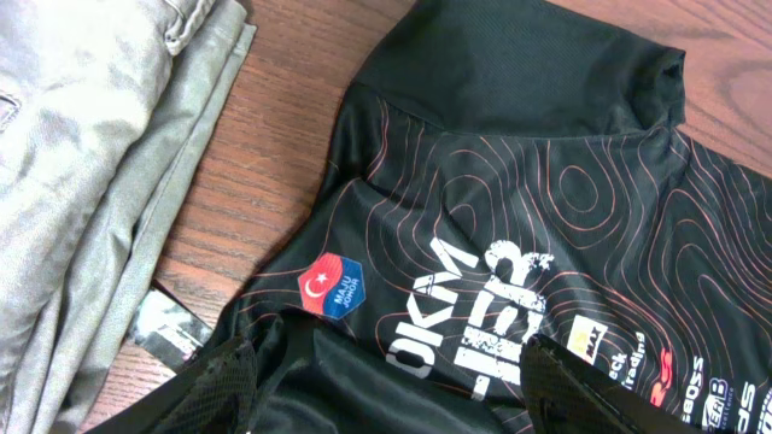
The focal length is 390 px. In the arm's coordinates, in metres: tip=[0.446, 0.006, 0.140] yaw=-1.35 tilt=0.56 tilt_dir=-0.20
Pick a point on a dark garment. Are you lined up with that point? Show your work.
Dark garment: pixel (526, 210)
Going straight down, the gripper lands at: (328, 287)
Gap right in the picture ≈ 0.136 m
Gap up in the picture ≈ 0.049 m
Picture right, in the arm's axes = (cos(yaw), sin(yaw)) = (cos(-1.35), sin(-1.35)) = (0.219, -0.976)
Picture up, in the arm's axes = (-sin(yaw), cos(yaw)) = (0.976, 0.219)
Move = gap right × picture right + gap up × picture up = 0.136 × (0.219, -0.976) + 0.049 × (0.976, 0.219) = (0.078, -0.122) m
Target = tip + move = (0.446, 0.006) + (0.078, -0.122) = (0.524, -0.116) m
Distance to move = √(0.078² + (-0.122)²) = 0.145 m
Lined up (within 0.02 m)? 0.145 ≥ 0.02, so no
